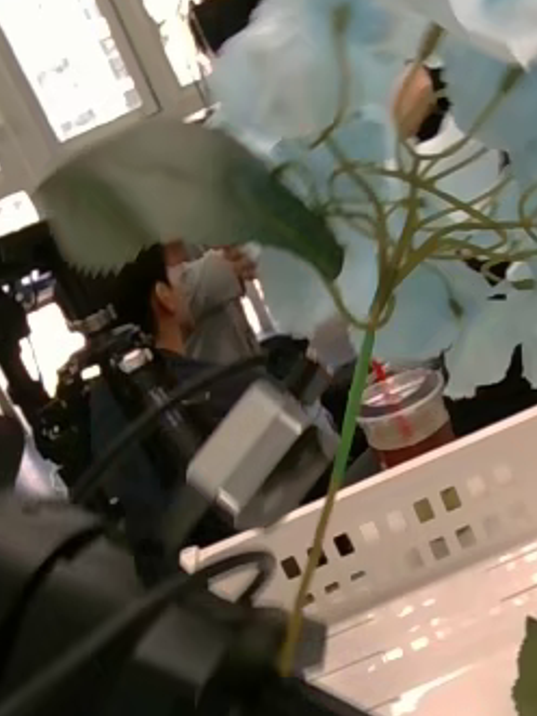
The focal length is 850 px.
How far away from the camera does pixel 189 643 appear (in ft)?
0.736

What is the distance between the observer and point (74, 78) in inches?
172.66

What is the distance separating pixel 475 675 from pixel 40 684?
448 millimetres

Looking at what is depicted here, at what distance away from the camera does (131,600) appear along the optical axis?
240mm

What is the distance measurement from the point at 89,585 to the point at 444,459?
0.502 meters

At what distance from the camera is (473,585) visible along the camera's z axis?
2.284ft

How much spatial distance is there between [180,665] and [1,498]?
0.307 ft

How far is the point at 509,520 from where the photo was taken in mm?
721

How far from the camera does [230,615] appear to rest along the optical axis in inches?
9.58

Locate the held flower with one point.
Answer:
(486, 102)

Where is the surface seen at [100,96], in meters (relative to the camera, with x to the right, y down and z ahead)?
(-0.814, -1.267, 4.423)

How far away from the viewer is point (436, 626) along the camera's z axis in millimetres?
663

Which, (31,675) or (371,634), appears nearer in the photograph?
(31,675)

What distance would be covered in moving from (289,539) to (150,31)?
13.402 ft

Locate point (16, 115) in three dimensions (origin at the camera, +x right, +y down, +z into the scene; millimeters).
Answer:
(-1205, -1150, 4350)

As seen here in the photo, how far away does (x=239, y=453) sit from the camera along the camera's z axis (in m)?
0.266
